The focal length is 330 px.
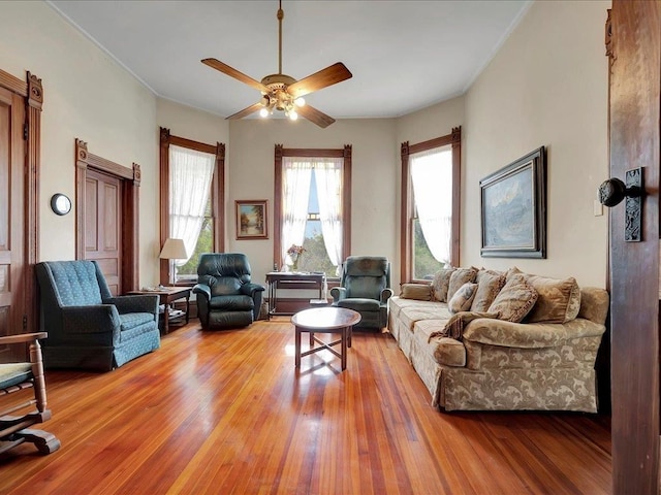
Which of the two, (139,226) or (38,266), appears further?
(139,226)

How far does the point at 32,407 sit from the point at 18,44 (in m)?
3.08

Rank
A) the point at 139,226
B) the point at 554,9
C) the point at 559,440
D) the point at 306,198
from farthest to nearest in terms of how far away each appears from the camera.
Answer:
the point at 306,198 > the point at 139,226 > the point at 554,9 > the point at 559,440

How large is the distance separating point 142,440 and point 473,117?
501 centimetres

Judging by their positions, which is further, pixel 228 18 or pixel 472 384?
pixel 228 18

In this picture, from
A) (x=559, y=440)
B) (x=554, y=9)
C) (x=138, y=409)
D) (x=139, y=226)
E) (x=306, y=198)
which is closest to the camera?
(x=559, y=440)

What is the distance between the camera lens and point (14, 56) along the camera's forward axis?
293cm

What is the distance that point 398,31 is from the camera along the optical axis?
3.55m

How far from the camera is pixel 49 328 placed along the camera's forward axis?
3.15 metres

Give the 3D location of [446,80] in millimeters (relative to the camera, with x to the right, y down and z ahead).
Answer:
(1600, -2297, 4582)

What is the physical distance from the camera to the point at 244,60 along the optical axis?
4.10m

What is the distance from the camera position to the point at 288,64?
4168 millimetres

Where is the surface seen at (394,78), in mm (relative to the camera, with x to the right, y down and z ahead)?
(860, -2286, 4504)

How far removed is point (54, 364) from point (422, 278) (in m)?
4.78

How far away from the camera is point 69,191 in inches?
140

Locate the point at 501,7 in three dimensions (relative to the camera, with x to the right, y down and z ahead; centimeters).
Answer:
(165, -231, 321)

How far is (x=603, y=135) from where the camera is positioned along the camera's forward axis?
2.36m

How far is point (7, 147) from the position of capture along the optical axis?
2904 millimetres

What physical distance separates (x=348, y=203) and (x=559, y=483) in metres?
4.61

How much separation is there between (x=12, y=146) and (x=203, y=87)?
2.51 meters

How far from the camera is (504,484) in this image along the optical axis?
5.43 ft

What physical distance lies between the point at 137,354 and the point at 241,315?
1495 millimetres

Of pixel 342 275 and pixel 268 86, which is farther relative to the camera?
pixel 342 275
